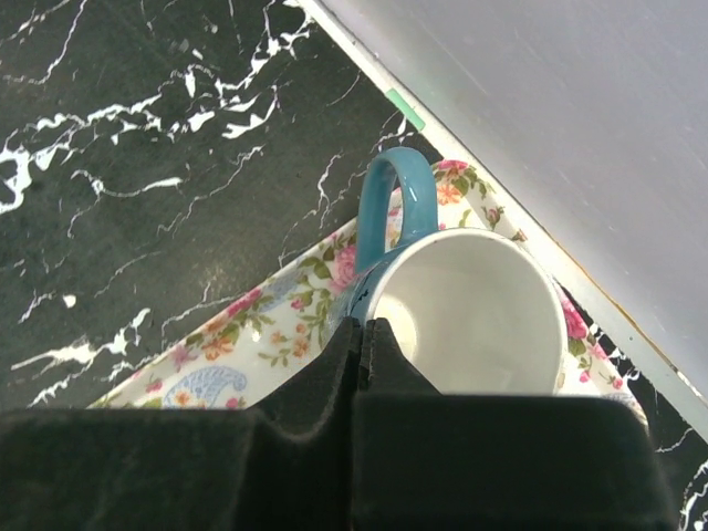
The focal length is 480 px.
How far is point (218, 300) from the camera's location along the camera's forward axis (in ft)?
0.830

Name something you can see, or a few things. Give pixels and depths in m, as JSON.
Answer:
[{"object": "back wall", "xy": [638, 133], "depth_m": 0.199}, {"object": "floral tray", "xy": [251, 332], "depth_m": 0.252}, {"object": "blue-handled cup", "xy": [472, 321], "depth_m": 0.180}]

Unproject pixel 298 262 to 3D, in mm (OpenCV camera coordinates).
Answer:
(-28, -1, 247)

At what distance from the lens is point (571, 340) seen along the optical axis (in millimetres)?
277

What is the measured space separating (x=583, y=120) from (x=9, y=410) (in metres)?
0.301

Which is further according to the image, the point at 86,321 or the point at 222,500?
the point at 86,321

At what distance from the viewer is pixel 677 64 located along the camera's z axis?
0.544 ft

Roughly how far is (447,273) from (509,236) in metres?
0.110

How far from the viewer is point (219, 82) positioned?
26.2 cm

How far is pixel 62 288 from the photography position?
24.2 centimetres

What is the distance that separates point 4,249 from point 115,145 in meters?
0.071

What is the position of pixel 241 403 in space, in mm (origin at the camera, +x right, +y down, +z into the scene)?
(-57, 70, 248)

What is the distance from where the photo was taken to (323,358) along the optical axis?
0.103 m

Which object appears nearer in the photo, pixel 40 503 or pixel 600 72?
pixel 40 503

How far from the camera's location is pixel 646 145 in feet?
0.658

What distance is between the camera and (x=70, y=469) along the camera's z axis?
0.103 ft

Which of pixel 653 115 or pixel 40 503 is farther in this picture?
pixel 653 115

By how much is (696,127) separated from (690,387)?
0.210m
